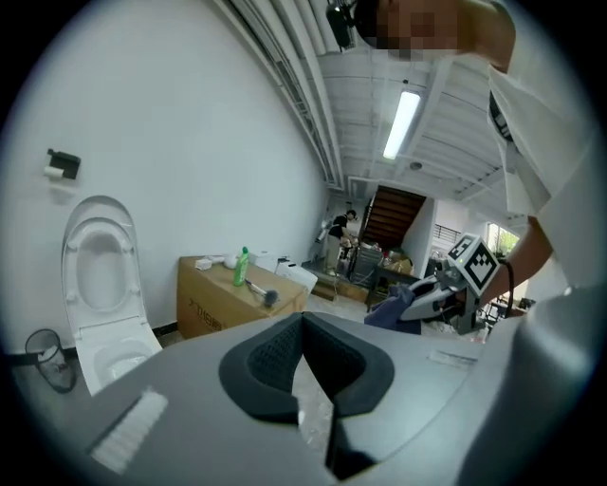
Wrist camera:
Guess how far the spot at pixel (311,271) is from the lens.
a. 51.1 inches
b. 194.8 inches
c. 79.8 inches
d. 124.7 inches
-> d
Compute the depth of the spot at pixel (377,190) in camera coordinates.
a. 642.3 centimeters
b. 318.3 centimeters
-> b
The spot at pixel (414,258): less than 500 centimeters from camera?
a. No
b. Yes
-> b
